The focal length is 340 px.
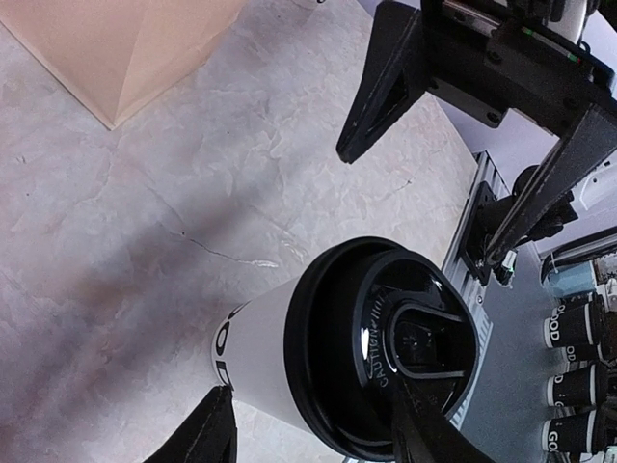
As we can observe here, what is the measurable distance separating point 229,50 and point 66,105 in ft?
0.518

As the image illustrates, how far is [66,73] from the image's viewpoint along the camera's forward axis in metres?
0.165

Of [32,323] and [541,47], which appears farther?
[32,323]

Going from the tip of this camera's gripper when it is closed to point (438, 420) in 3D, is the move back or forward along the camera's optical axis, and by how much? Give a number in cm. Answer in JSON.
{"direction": "back", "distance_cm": 2.6}

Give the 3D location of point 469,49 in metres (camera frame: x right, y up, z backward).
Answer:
(0.074, 0.084, -0.129)

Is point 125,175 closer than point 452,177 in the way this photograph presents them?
Yes

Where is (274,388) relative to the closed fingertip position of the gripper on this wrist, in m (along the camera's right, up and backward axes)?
(-0.013, -0.003, -0.015)

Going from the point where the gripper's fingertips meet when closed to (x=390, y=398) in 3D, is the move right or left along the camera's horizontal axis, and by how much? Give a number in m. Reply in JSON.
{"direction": "right", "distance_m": 0.024}

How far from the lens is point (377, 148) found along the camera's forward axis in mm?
362

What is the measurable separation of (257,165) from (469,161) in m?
0.422

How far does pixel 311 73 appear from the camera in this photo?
335mm

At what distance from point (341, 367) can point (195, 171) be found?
6.88 inches

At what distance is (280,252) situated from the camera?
0.802ft

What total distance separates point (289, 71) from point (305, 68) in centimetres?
2.6

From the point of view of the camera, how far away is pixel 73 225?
0.162 meters

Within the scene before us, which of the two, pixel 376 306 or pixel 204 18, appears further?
pixel 204 18

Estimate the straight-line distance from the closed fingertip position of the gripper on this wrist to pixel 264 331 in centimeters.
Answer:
3.9

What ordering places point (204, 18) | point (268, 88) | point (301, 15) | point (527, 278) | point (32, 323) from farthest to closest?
point (527, 278), point (301, 15), point (268, 88), point (204, 18), point (32, 323)

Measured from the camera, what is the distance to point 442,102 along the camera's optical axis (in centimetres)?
58.4

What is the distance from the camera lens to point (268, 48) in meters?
0.307

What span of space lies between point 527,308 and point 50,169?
67.1 cm

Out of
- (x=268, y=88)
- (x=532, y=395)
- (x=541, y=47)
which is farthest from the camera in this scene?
(x=532, y=395)

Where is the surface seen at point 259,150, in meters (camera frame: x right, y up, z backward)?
(-0.039, 0.064, -0.261)

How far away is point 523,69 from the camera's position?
0.110m

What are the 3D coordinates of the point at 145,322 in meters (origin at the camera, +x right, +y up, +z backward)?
(-0.093, -0.051, -0.173)

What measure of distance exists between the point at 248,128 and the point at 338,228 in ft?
0.365

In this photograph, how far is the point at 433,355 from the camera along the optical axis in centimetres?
12.2
